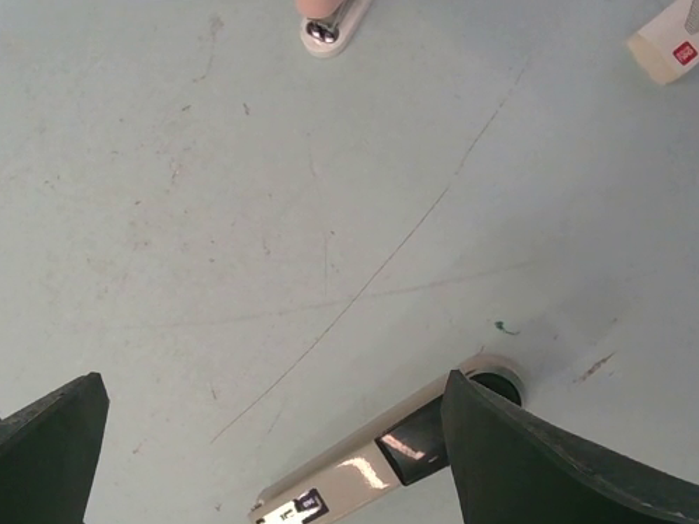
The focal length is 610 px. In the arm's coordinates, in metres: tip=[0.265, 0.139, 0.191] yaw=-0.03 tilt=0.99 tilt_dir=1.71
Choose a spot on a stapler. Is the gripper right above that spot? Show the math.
Stapler: pixel (381, 467)
Where the gripper would land: (358, 375)
Error right in the image ≈ 0.015 m
Error up in the image ≈ -0.040 m
Image right, in the arm's axes = (cos(yaw), sin(yaw)) = (cos(-0.03), sin(-0.03)) = (1.000, -0.030)
Image up, in the arm's axes = (-sin(yaw), cos(yaw)) = (0.030, 1.000)
Move = error right · image right + error up · image up = 0.015 · (1.000, -0.030) + (-0.040) · (0.030, 1.000) = (0.014, -0.040) m
Goal = tip + move = (0.265, 0.139) + (0.014, -0.040) = (0.279, 0.099) m
Distance to move = √(0.014² + (-0.040)²) = 0.042 m
Lined up (within 0.02 m)? 0.042 ≥ 0.02, so no
